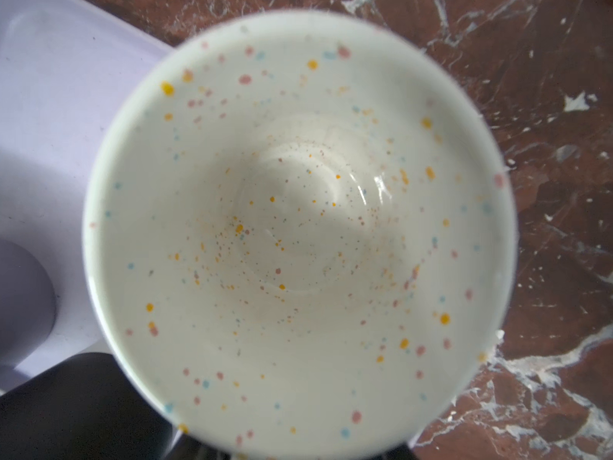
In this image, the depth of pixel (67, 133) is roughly 14.0 cm.
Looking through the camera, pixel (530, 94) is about 14.4 cm away.
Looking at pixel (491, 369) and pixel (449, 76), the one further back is pixel (491, 369).
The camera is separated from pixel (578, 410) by 16.7 cm.
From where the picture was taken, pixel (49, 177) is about 14.3 cm away.
